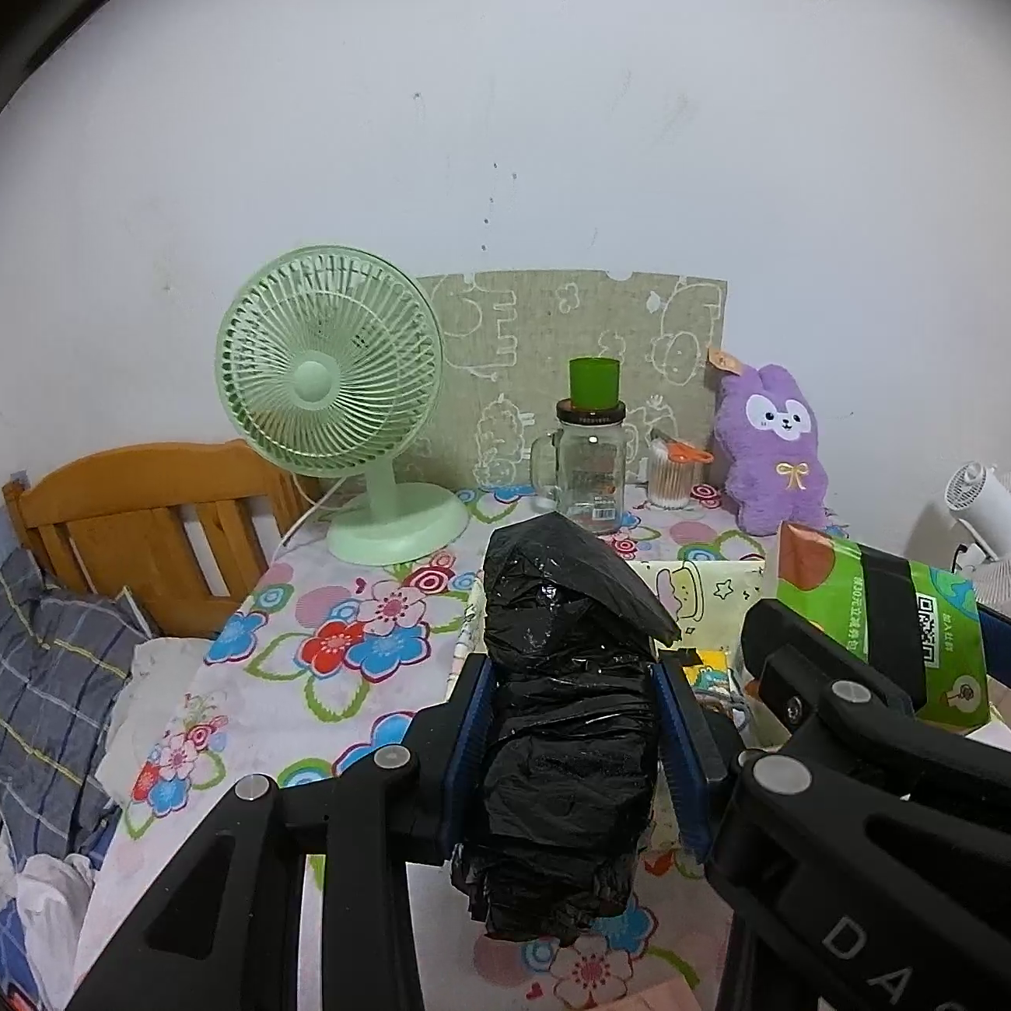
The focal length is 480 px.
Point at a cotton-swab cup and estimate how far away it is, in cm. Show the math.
Position in the image: (668, 475)
Endpoints: (648, 465), (698, 485)
Size in pixels = sqrt((698 - 648)**2 + (485 - 465)**2) = 54 px
Real size ~ 6.7 cm
Distance = focal length * real size / size in pixels = 480 * 6.7 / 54 = 59.6 cm
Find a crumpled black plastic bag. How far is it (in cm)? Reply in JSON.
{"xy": [571, 701], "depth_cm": 10.1}
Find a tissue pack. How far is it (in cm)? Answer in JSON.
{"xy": [882, 623], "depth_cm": 10.8}
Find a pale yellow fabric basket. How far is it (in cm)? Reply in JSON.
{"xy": [718, 584], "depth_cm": 30.8}
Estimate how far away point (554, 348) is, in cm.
56.1
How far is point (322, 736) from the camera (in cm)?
29.2
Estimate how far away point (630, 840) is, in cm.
7.9
